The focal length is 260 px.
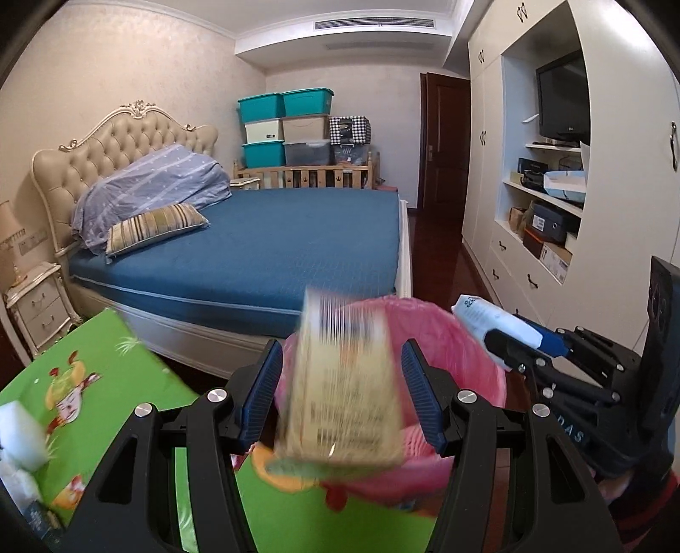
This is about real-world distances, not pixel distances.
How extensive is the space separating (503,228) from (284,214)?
4.375 feet

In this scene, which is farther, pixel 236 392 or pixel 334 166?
pixel 334 166

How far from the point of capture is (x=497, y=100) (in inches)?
50.00

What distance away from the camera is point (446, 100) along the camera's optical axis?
8.566 feet

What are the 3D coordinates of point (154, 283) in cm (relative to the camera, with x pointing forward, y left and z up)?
(77.2, 68.1, -1.0)

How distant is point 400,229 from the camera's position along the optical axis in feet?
4.434

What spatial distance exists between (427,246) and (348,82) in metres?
2.619

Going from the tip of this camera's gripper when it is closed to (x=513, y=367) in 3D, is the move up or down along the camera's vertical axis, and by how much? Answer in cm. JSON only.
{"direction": "down", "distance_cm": 2.1}

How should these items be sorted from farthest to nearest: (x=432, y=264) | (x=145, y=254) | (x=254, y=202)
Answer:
(x=432, y=264), (x=254, y=202), (x=145, y=254)

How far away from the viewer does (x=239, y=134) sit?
283.3cm

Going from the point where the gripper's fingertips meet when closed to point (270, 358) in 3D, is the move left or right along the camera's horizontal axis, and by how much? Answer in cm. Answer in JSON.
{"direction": "left", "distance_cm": 2.8}

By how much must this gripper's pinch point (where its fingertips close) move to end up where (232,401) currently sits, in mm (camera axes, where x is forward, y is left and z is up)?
(-59, 35, -3)

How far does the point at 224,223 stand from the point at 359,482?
1309mm

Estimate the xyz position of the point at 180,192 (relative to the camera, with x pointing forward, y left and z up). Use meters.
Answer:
(1.439, 1.085, 0.588)

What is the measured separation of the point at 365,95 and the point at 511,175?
103.47 inches

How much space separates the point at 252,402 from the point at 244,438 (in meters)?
0.014

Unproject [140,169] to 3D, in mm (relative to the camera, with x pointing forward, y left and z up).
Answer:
(1199, 1300, 720)

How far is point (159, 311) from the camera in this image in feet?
2.645

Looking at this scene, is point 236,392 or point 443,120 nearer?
point 236,392

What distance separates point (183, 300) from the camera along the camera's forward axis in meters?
0.747

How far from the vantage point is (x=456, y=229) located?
3101mm

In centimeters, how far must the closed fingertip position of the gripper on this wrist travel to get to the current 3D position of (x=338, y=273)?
61.9

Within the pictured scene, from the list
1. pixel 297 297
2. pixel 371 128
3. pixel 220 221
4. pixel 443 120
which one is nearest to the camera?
pixel 297 297

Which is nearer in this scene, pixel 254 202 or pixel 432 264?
pixel 254 202

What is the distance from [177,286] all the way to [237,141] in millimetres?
2884

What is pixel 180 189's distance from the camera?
4.730ft

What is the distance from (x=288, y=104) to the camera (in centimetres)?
252.9
